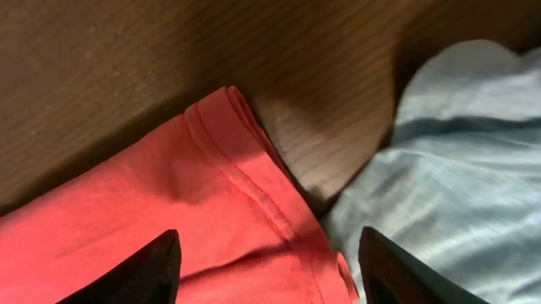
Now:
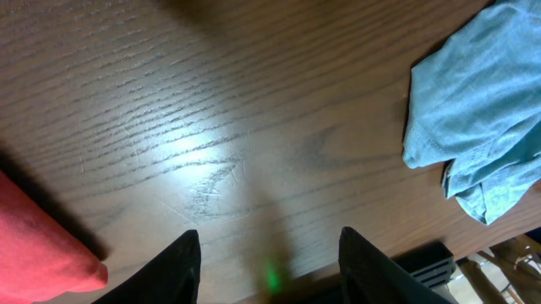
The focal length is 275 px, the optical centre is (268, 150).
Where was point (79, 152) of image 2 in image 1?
out of view
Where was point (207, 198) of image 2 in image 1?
out of view
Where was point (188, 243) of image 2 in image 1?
on the gripper
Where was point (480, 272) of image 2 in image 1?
out of view
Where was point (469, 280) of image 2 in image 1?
out of view
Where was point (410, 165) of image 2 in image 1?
out of view
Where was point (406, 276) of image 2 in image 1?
on the gripper
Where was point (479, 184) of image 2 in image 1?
out of view
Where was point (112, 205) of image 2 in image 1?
out of view
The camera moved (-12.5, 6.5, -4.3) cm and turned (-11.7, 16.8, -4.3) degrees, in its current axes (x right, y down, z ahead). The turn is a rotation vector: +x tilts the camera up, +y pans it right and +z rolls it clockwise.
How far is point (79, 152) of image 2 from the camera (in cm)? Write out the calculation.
Match in image 1: out of view, so can't triangulate
Depth by eye: about 16.5 cm
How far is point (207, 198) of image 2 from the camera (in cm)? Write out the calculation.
Match in image 1: out of view, so can't triangulate
Depth by eye: about 20.5 cm
